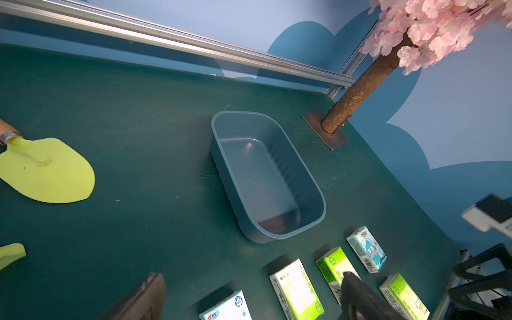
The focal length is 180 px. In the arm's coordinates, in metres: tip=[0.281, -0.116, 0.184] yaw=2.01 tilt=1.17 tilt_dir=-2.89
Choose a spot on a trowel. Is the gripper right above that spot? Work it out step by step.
Trowel: pixel (47, 172)
Where the gripper would land: (198, 301)
Error right in the image ~ -0.207 m
Error up in the image ~ 0.118 m
Image right, in the arm's axes = (cos(yaw), sin(yaw)) = (cos(2.01), sin(2.01)) = (-0.425, 0.905)
Image up, in the arm's axes = (-sin(yaw), cos(yaw)) = (-0.905, -0.425)
Move = error right * image right + error up * image up = -0.207 * (-0.425, 0.905) + 0.118 * (-0.905, -0.425) = (-0.019, -0.237) m
Goal = tip + move = (0.281, -0.116) + (-0.019, -0.237) = (0.262, -0.353) m
Distance to move = sqrt((-0.019)**2 + (-0.237)**2) = 0.238 m
Lined up (within 0.02 m)? 0.238 >= 0.02, so no
